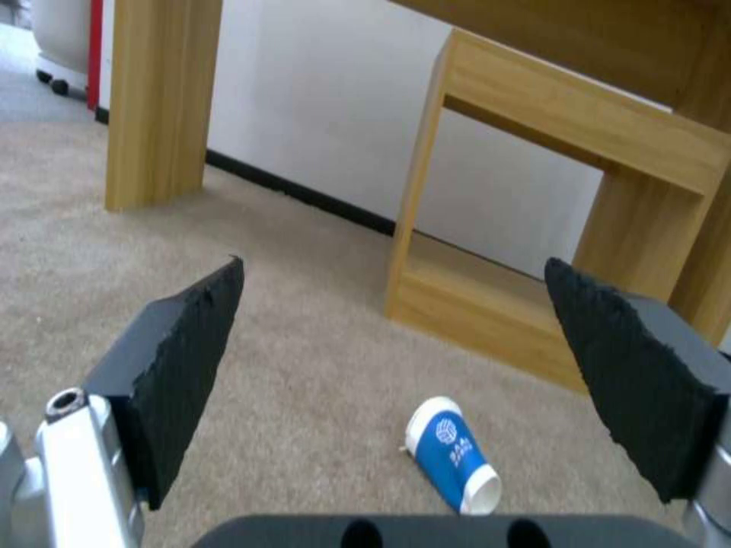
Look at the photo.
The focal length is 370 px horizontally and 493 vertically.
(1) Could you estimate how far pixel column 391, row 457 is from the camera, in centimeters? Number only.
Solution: 53.4
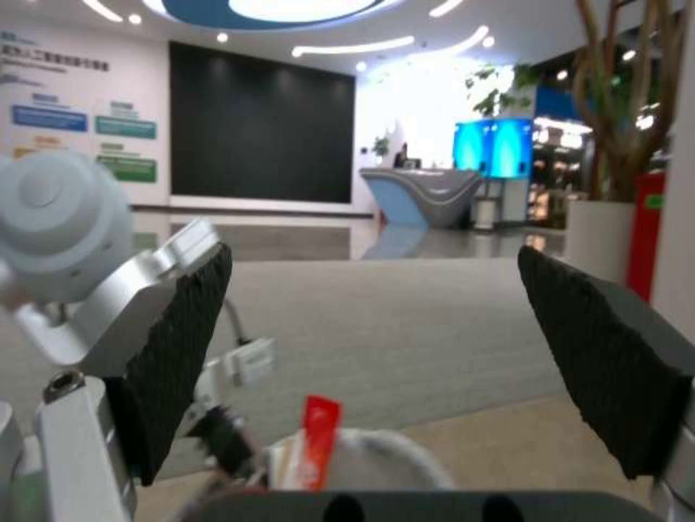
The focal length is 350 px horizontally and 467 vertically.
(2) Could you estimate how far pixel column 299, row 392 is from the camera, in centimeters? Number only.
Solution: 114.7
